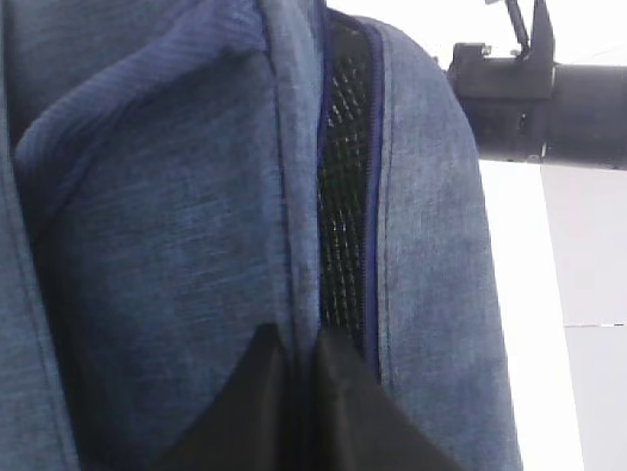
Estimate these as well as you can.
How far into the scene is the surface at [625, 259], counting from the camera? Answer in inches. 40.2 inches
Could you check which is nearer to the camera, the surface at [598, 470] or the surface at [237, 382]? the surface at [237, 382]
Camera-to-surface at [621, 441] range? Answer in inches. 39.7 inches
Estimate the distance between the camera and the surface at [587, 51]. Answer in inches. 34.3 inches
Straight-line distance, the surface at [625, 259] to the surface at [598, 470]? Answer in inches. 13.9 inches
